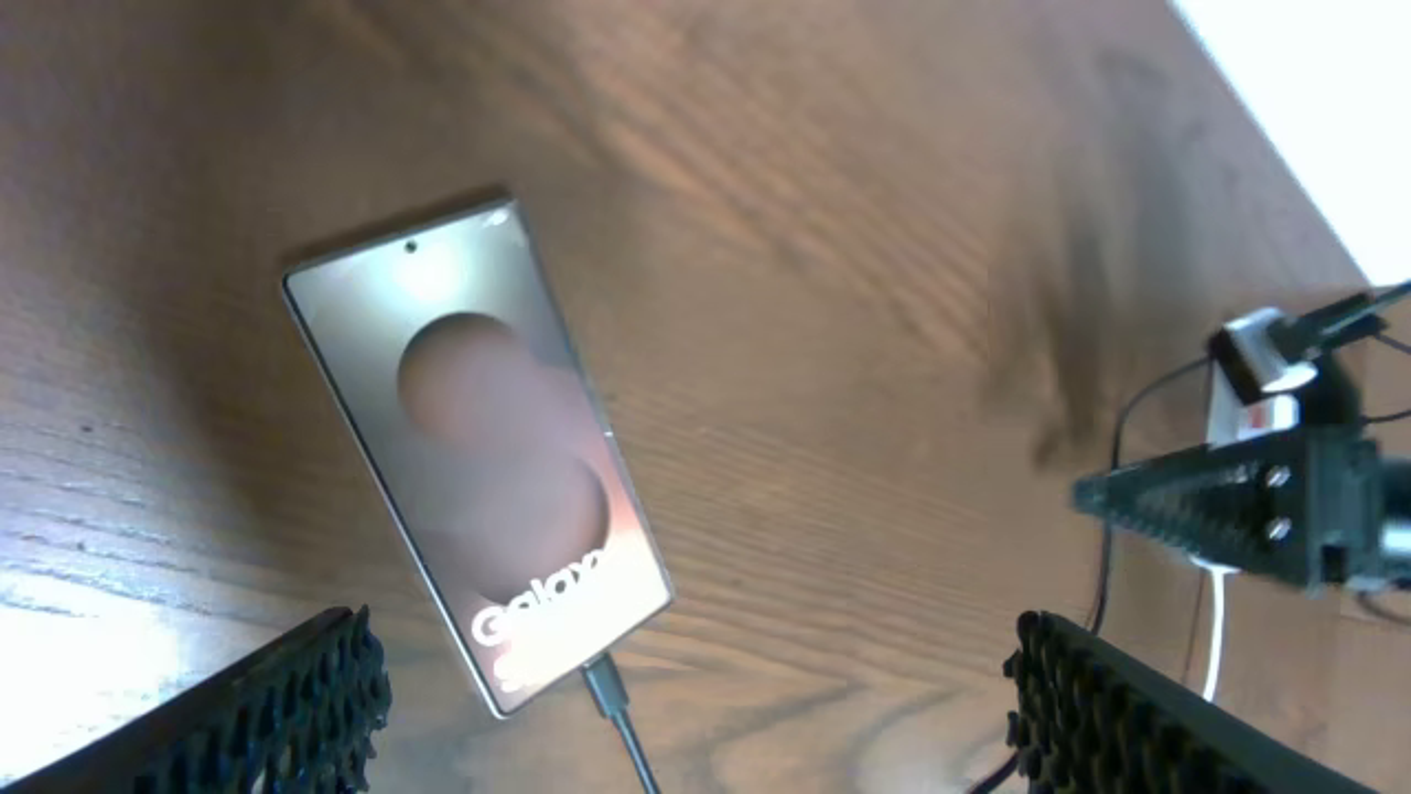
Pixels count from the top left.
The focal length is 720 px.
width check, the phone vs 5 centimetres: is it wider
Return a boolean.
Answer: True
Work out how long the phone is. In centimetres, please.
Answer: 16.1 centimetres.
